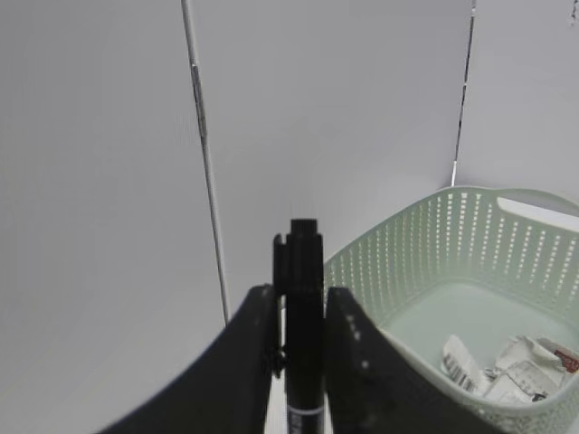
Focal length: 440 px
Input: Measure the straight-line distance from the point at (227,259) to the point at (409,108). Answer in m. Answer in JSON.
Output: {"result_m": 0.270}
Input: Can you tell me whether the point at (409,108) or the point at (71,294) is closer to the camera? Answer in JSON.
Output: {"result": "point at (71,294)"}
Input: Tell me the distance from the viewpoint to the point at (48,307). Answer in m. Answer in JSON.
Output: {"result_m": 0.243}
Input: What's the range from the camera to the point at (227,259)? Answer in m. Answer in JSON.
Output: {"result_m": 0.339}
Input: What's the depth to the point at (152,143)? Answer in m. Answer in JSON.
Output: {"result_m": 0.263}
Input: Let me check the distance from the point at (71,294) to the point at (283,221). Answer in m. Answer in JSON.
Output: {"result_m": 0.176}
